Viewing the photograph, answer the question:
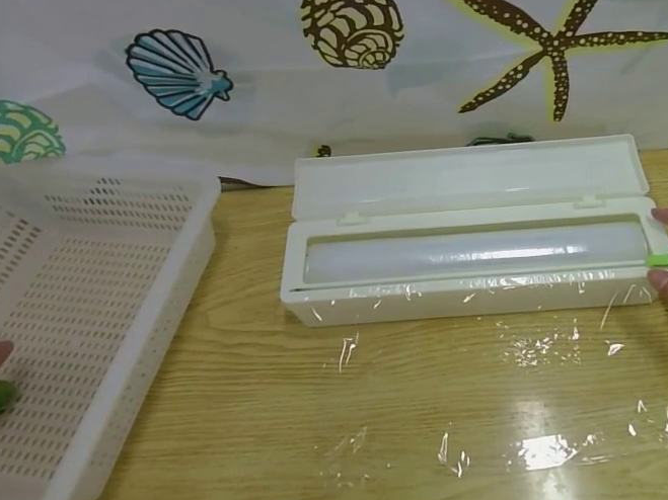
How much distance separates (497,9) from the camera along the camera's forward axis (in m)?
0.402

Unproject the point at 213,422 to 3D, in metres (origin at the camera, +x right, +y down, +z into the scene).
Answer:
(-0.101, 0.166, 0.518)

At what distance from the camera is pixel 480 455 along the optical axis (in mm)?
451

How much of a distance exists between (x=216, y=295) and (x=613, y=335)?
1.282 feet

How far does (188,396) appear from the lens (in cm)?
53.6

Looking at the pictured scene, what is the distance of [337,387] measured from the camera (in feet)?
1.657

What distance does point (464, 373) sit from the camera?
0.486m

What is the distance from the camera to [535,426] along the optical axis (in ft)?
1.473

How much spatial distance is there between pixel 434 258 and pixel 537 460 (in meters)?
0.202

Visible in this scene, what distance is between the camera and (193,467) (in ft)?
1.628

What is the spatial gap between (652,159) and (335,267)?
395 mm

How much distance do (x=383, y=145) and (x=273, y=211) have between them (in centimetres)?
15.3

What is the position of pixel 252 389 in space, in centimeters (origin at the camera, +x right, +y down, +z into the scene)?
(-7.0, 13.8, 52.5)

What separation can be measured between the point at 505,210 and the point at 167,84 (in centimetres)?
34.2

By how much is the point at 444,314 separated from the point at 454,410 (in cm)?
9.3

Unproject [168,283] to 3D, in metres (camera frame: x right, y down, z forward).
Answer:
(-0.132, 0.029, 0.480)

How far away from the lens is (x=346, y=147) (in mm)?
602

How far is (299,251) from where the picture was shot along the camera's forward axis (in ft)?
1.644
